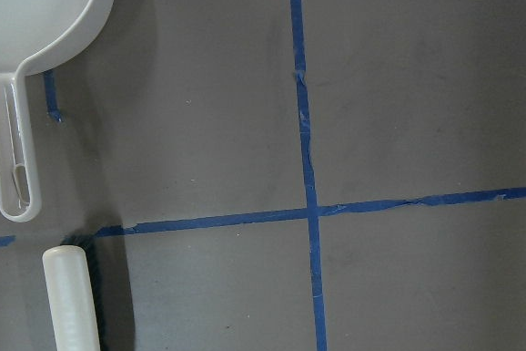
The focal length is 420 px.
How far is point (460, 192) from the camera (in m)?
0.402
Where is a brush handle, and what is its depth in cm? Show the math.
Position in the image: (64, 262)
Edge pixels: (55, 333), (97, 326)
Apparent span = sqrt((97 - 55)^2 + (333 - 326)^2) = 43 px
True span ≈ 3.7 cm
Distance from the camera = focal length * true span / apparent span = 420 * 3.7 / 43 = 36.1 cm
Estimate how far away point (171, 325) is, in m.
0.431
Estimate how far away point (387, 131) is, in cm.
39.8
